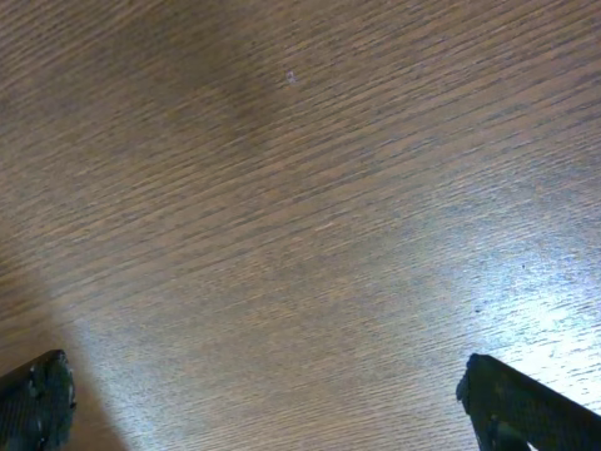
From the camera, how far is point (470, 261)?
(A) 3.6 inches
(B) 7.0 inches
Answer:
(B) 7.0 inches
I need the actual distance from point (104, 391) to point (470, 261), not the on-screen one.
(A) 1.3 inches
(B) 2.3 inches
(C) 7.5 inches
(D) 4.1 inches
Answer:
(C) 7.5 inches
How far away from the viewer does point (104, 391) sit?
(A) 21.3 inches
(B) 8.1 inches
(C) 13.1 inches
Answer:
(B) 8.1 inches
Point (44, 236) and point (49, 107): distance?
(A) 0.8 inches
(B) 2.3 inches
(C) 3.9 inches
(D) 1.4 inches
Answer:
(B) 2.3 inches
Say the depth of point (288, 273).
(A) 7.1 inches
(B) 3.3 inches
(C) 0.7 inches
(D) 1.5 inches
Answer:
(A) 7.1 inches
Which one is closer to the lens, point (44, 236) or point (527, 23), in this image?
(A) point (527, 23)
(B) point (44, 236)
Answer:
(A) point (527, 23)
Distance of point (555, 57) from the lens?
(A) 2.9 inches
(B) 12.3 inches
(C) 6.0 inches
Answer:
(C) 6.0 inches
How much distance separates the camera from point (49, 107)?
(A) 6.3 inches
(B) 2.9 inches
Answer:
(A) 6.3 inches
